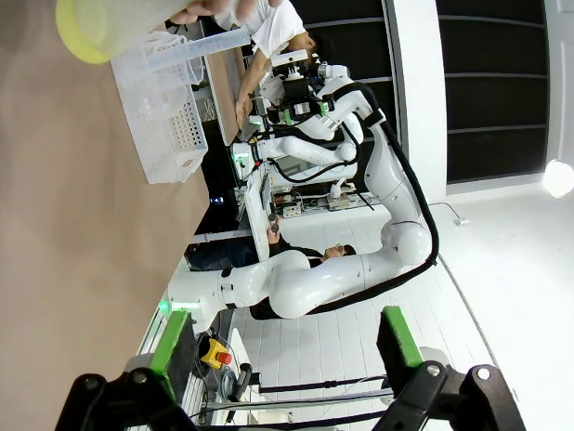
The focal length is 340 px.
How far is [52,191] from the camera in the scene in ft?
1.12

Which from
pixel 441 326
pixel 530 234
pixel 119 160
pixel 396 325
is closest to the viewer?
pixel 396 325

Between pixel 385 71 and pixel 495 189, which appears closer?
pixel 385 71

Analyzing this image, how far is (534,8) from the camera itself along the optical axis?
10.275 ft

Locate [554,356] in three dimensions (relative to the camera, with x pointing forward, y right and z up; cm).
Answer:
(200.2, 226.3, -116.8)

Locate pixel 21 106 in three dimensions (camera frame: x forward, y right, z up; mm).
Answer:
(289, -307, 129)

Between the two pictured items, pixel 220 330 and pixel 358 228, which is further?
pixel 358 228

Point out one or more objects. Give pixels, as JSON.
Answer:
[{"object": "flask", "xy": [112, 21]}]

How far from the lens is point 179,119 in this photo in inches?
28.67

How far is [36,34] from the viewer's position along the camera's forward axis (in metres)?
0.30

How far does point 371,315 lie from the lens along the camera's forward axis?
304.9 centimetres

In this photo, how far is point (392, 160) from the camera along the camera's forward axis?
2.628 ft

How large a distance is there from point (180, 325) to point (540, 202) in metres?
5.24

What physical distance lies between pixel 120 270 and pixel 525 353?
9.876 feet

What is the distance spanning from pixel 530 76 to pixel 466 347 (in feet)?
12.70

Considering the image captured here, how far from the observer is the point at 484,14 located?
3285 mm

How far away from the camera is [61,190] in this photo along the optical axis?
0.36 metres

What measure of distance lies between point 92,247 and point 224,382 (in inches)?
31.60
